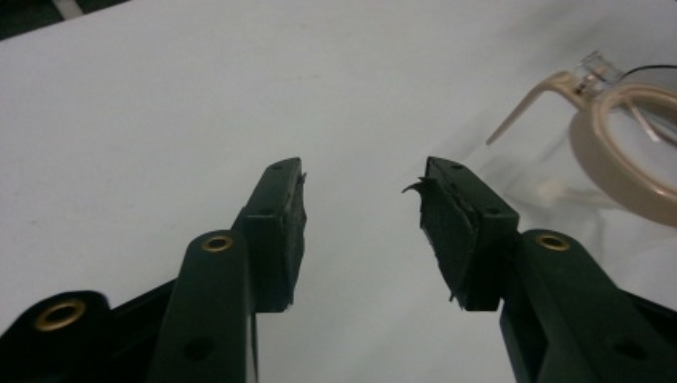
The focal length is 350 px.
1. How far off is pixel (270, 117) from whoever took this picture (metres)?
roughly 0.268 m
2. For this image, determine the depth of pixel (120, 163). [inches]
roughly 9.1 in
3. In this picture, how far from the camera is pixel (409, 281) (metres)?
roughly 0.212 m
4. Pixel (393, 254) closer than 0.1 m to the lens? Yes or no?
no
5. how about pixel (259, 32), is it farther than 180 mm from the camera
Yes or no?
yes
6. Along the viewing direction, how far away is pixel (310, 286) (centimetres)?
roughly 20.3 cm
